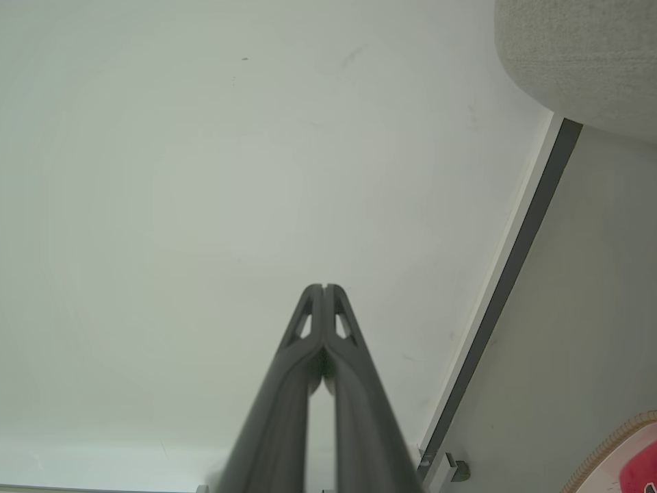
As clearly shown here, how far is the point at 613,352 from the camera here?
1.631ft

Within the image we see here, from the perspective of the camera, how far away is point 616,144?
21.04 inches

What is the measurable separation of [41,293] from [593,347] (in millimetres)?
1063

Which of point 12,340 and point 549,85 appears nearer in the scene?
point 549,85

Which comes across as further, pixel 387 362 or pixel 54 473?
pixel 54 473

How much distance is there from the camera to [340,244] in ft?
2.224

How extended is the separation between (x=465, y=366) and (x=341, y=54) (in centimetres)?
75.9

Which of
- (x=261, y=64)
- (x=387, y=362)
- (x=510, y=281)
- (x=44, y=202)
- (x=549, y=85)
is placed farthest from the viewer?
(x=387, y=362)

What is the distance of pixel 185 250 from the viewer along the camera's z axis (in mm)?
664

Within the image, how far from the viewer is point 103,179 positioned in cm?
59.3

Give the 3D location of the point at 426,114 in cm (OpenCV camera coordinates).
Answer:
(16.4, -22.0, 57.7)

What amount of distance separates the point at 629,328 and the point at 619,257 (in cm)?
11.0

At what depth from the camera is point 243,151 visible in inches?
23.15

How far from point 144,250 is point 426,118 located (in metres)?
0.578

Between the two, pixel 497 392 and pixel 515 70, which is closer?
pixel 515 70

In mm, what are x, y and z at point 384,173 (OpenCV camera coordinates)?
(101, -132, 618)

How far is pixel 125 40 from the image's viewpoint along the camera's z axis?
0.505m

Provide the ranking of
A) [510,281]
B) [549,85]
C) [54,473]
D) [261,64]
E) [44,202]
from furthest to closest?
[54,473] > [510,281] > [44,202] > [261,64] > [549,85]

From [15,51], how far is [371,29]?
53.3cm

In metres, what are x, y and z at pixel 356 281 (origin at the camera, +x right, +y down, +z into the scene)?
(0.060, 0.074, 0.720)

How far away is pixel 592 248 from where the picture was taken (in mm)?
560

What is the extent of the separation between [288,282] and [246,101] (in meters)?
0.350

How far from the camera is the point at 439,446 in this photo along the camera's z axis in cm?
98.2
